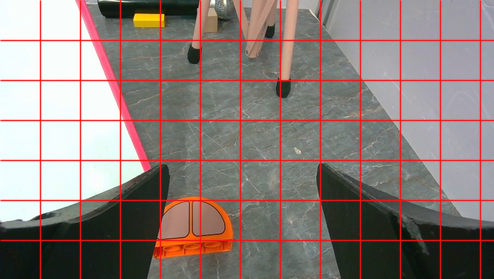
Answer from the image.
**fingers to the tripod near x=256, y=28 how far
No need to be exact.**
~26 cm

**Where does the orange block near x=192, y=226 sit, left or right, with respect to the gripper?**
Left

